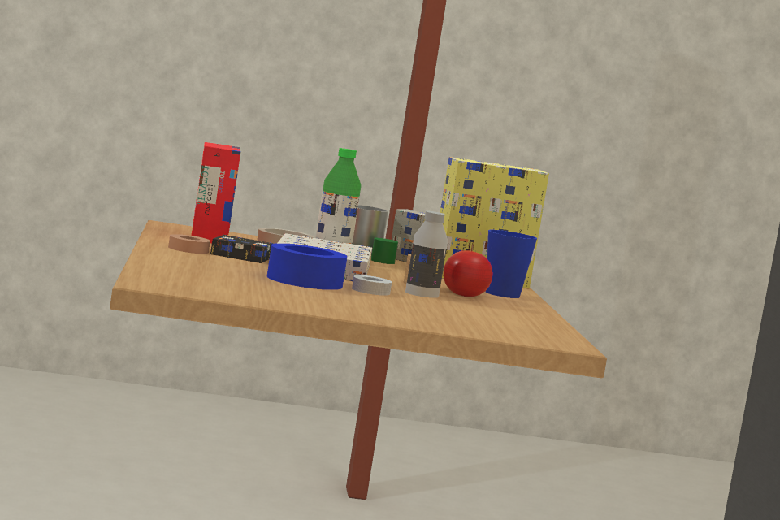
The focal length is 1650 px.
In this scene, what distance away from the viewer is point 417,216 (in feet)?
9.519

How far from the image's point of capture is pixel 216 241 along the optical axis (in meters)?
2.619

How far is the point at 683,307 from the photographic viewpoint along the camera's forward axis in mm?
5488

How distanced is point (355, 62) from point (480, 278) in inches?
109.52

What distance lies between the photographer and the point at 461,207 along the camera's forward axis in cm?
276.7

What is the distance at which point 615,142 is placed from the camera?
5386 millimetres

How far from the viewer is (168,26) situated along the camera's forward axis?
5.190m

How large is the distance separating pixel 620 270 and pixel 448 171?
2733mm

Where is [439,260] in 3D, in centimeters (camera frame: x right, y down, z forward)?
(7.6, 0.1, 253.0)

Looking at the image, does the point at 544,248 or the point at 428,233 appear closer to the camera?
the point at 428,233

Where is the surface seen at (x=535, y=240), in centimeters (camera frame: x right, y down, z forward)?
(23.4, -3.2, 266.7)

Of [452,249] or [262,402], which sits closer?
[452,249]

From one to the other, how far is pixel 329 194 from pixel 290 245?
287 millimetres

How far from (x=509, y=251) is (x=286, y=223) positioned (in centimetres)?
271.6

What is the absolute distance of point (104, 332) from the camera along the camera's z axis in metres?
5.305

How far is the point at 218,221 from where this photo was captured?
108.26 inches

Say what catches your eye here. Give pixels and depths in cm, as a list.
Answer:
- box [215,191]: 274.2 cm
- cylinder [384,250]: 284.8 cm
